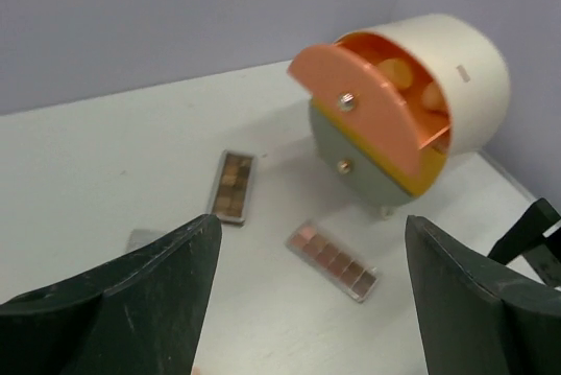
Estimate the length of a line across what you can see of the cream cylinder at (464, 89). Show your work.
Real span ~ 18.5 cm
Edge pixels: (411, 19), (495, 130)
Span in the image = sqrt((495 - 411)**2 + (130 - 19)**2) = 139 px
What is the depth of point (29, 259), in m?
0.460
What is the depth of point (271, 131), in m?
0.688
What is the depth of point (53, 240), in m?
0.481
